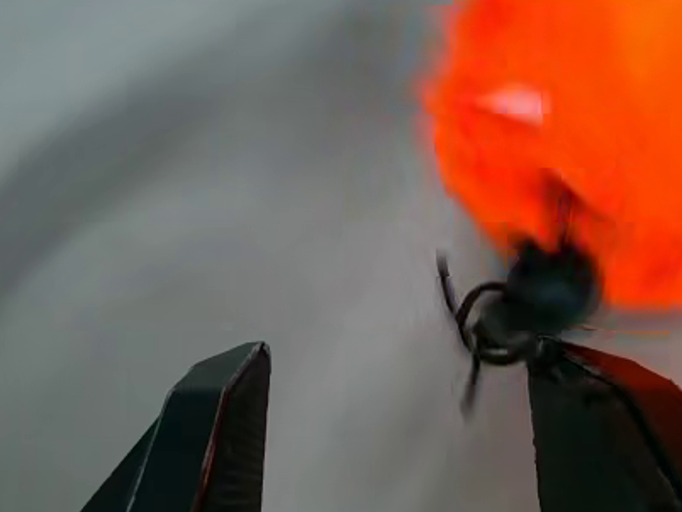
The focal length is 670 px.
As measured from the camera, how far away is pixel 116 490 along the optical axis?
0.066 meters

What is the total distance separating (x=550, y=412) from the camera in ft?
0.297

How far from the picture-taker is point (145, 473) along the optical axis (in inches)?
2.60

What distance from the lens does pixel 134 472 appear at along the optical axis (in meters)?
0.067

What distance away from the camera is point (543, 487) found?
0.093 metres

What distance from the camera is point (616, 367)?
0.080 metres

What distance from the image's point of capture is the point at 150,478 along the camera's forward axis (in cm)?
6.5
